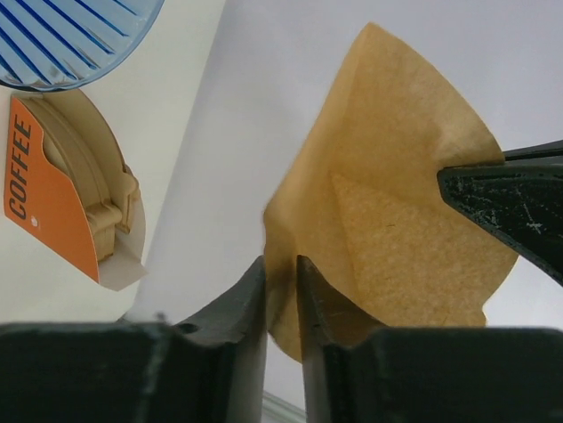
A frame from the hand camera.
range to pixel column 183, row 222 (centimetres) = 74.1
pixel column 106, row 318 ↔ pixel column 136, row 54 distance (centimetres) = 51.4
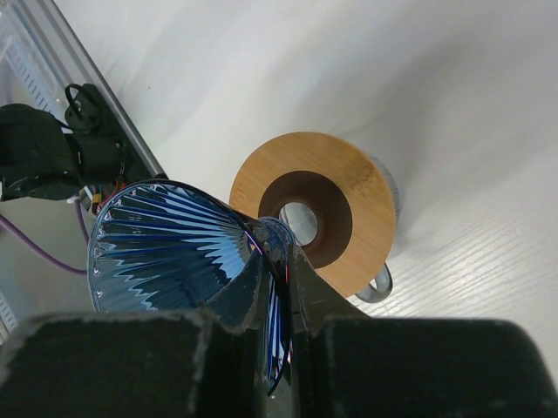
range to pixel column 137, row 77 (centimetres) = 41.6
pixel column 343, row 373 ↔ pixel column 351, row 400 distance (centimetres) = 0.2
